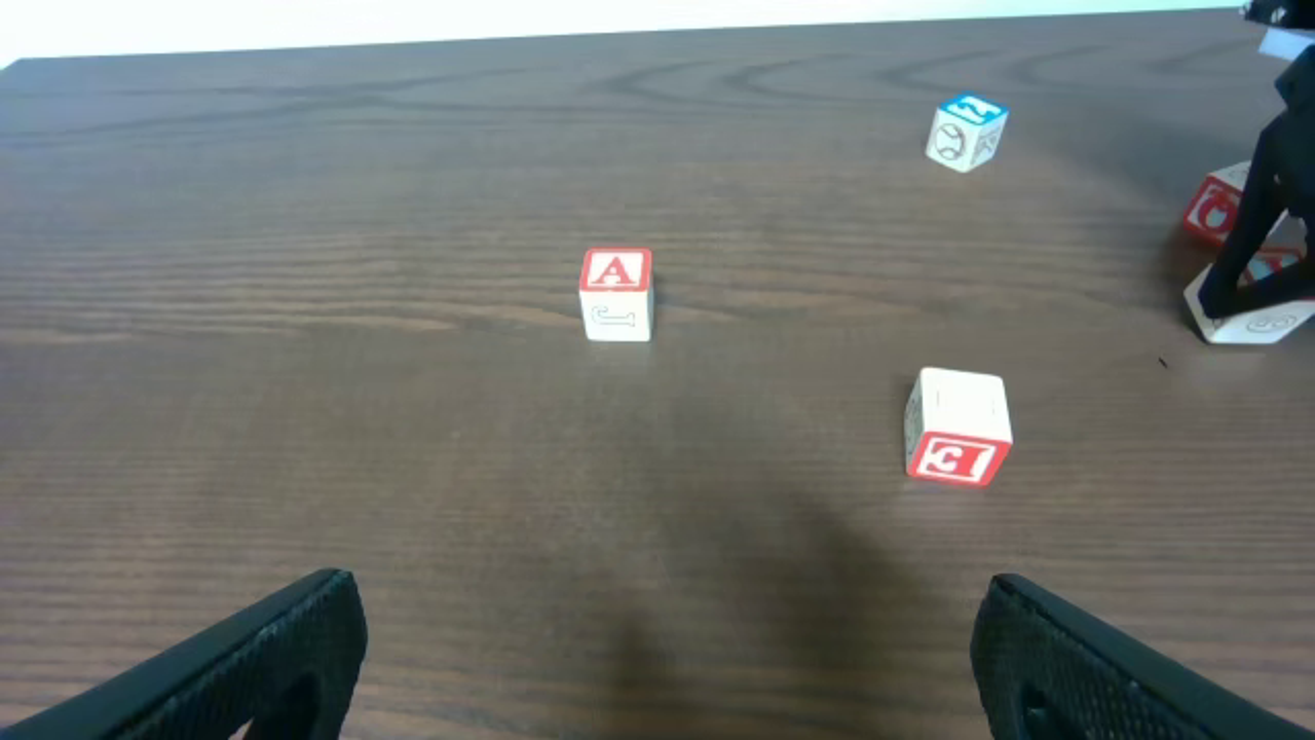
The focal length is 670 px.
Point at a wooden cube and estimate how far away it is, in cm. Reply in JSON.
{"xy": [956, 412], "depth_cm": 23.8}
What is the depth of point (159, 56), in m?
0.562
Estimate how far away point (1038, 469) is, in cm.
25.6
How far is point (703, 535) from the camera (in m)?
0.242
